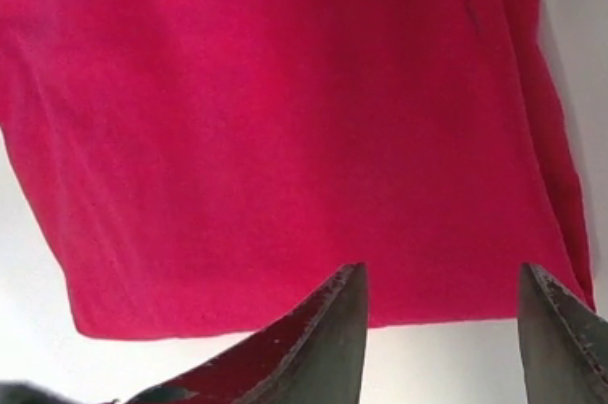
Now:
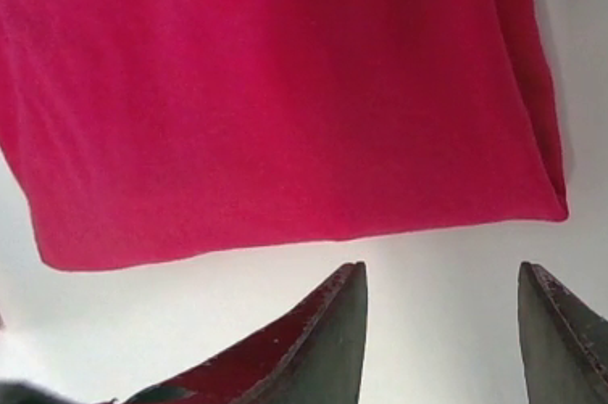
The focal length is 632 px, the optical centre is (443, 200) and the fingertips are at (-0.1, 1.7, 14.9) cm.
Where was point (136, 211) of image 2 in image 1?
[171, 294]
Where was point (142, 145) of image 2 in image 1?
[182, 237]
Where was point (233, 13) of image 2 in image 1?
[274, 125]
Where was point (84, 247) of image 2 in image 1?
[118, 319]
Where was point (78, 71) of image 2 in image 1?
[121, 165]
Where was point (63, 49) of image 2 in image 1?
[107, 143]
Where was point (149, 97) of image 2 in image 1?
[190, 195]
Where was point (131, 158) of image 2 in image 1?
[170, 247]
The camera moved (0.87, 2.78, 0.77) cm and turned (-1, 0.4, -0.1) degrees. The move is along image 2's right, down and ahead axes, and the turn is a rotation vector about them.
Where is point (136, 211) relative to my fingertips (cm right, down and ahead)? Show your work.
In image 1: (171, 294)
Lens distortion: small
With the camera's turn undone = (171, 294) rotated by (1, -0.4, 0.1) degrees = (166, 283)
Shift in y = 283 - 211 = 72 px
Pixels from centre = 283 - 200 = 83 px
Depth = (focal length · move down - pixels from centre · move ahead) / shift = (632 · 2.78 - 83 · 0.77) / 72 = (1756.96 - 63.91) / 72 = 1693.05 / 72 = 23.5 cm
Right of the camera = (x - centre x) · depth / focal length = (136 - 443) · 23.5 / 632 = -11.4 cm
Down from the camera = (y - centre y) · depth / focal length = (211 - 200) · 23.5 / 632 = 0.4 cm
Offset = (right, down, depth) - fingertips = (-11.4, 0.4, 23.5) - (-0.1, 1.7, 14.9) = (-11.3, -1.3, 8.6) cm
Is that point where the fingertips would close? no
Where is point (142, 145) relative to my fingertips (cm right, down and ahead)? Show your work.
In image 1: (182, 237)
Lens distortion: small
With the camera's turn undone = (182, 237) rotated by (1, -0.4, 0.1) degrees = (177, 226)
Shift in y = 226 - 145 = 81 px
Pixels from centre = 226 - 200 = 26 px
Depth = (focal length · move down - pixels from centre · move ahead) / shift = (632 · 2.78 - 26 · 0.77) / 81 = (1756.96 - 20.02) / 81 = 1736.94 / 81 = 21.4 cm
Right of the camera = (x - centre x) · depth / focal length = (142 - 443) · 21.4 / 632 = -10.2 cm
Down from the camera = (y - centre y) · depth / focal length = (145 - 200) · 21.4 / 632 = -1.9 cm
Offset = (right, down, depth) - fingertips = (-10.2, -1.9, 21.4) - (-0.1, 1.7, 14.9) = (-10.1, -3.6, 6.5) cm
Is that point where the fingertips would close? no
